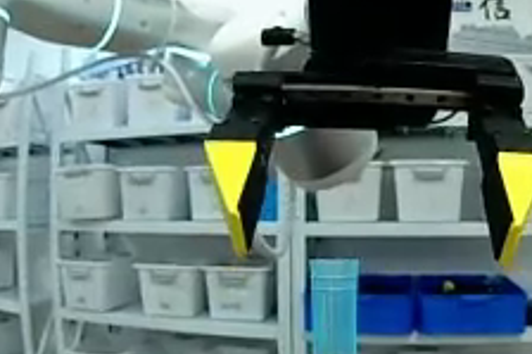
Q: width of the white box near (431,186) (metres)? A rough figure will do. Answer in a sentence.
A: Side to side, the width of the white box near (431,186) is about 0.25m.
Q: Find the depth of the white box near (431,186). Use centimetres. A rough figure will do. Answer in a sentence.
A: Looking through the camera, the white box near (431,186) is about 187cm away.
